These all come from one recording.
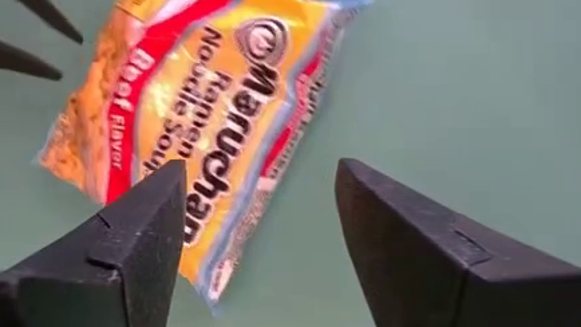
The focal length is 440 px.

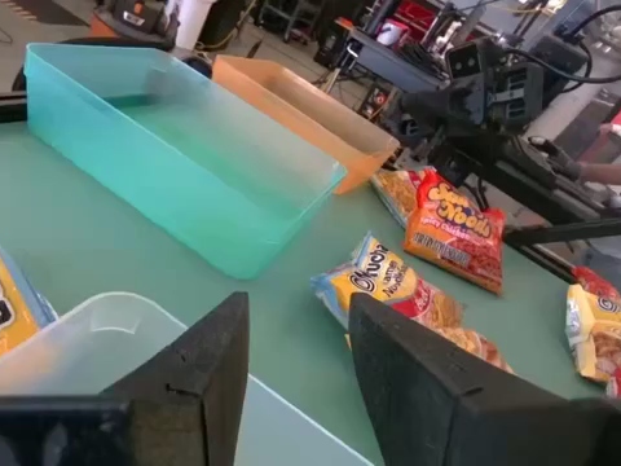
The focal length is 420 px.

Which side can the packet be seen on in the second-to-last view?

left

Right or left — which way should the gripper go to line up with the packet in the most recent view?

right

